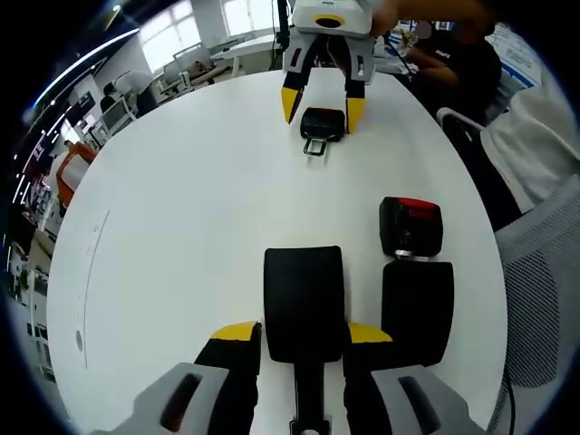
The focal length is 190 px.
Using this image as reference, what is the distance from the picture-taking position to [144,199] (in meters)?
0.203

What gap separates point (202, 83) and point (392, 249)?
2.421m

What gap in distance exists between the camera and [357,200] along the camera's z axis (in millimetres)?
169

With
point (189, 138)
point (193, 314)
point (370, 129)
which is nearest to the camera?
point (193, 314)

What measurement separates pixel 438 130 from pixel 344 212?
25.0cm

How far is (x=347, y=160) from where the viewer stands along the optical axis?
0.193 metres

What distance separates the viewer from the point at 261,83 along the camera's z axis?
13.33 inches

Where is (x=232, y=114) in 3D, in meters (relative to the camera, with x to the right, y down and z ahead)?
(-0.113, -0.201, 0.270)

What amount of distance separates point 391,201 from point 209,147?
0.239 metres

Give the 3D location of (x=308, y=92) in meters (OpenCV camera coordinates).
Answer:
(0.018, -0.256, 0.286)

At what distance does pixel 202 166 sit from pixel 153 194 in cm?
8.3

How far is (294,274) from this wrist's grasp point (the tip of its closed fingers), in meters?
0.036

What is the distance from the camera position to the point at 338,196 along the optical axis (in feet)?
0.569

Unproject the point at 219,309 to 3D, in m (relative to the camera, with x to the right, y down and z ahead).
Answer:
(-0.063, 0.062, 0.136)

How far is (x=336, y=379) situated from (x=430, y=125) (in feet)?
1.193

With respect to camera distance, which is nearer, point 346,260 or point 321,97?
point 346,260

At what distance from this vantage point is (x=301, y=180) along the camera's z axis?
0.607 ft

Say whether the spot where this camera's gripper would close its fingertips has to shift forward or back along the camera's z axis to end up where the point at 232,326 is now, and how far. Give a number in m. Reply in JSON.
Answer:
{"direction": "back", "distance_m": 0.019}

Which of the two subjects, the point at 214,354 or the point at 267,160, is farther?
the point at 267,160

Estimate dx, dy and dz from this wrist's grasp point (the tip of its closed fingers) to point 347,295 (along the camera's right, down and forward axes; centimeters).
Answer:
(3.3, -1.1, 1.8)

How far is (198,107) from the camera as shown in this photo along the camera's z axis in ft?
1.054

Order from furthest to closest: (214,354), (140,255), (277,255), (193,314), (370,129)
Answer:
(370,129) → (140,255) → (193,314) → (277,255) → (214,354)

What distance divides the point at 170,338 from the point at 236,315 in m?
0.074

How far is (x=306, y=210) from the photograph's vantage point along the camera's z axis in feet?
0.554

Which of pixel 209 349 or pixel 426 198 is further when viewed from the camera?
pixel 426 198

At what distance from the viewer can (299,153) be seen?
0.668 ft

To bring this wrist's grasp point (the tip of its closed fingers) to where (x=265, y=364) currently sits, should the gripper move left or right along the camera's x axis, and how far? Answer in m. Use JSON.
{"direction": "left", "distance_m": 0.027}
